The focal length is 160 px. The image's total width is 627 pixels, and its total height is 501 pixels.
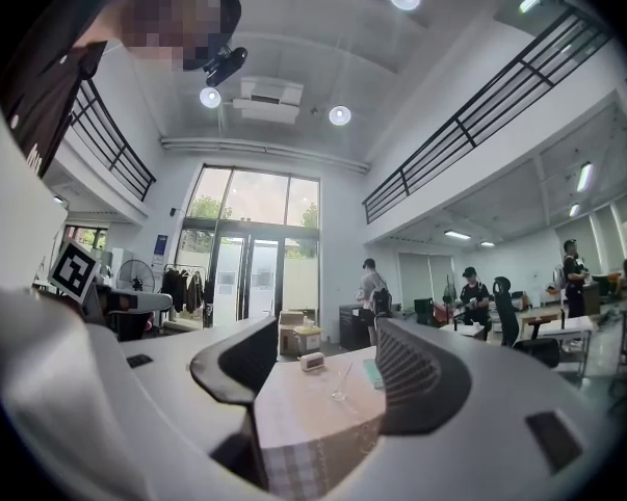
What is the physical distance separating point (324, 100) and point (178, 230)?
4.915 metres

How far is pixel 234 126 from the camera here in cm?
366.9

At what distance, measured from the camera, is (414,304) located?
3972mm

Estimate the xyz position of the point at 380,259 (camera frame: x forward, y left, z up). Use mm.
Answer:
(4055, -1814, -252)

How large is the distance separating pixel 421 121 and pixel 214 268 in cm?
551.9

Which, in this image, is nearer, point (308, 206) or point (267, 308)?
point (267, 308)

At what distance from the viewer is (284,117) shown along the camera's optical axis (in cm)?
314.2

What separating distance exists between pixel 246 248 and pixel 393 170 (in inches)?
154.69

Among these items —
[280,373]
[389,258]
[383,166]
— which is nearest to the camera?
[280,373]

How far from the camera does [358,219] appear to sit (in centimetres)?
417.1

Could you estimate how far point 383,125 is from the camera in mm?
3169

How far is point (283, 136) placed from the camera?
4.026 meters

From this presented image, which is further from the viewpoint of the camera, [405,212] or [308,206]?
[308,206]

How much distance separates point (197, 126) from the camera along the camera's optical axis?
3.414 meters

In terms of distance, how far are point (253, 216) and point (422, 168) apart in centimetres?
394.2

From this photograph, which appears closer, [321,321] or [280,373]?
[280,373]

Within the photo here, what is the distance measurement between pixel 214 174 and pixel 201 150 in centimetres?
77.8

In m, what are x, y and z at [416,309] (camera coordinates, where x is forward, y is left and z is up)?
(3.817, -2.906, -1.713)

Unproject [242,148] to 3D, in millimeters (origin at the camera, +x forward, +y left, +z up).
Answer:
(3563, 1939, 2724)

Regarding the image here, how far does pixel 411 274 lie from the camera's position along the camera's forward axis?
168.52 inches

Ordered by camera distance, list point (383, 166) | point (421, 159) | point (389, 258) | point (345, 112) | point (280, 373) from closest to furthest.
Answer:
1. point (280, 373)
2. point (421, 159)
3. point (345, 112)
4. point (383, 166)
5. point (389, 258)

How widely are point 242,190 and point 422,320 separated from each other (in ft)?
19.510

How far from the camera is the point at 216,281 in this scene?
10.698 ft
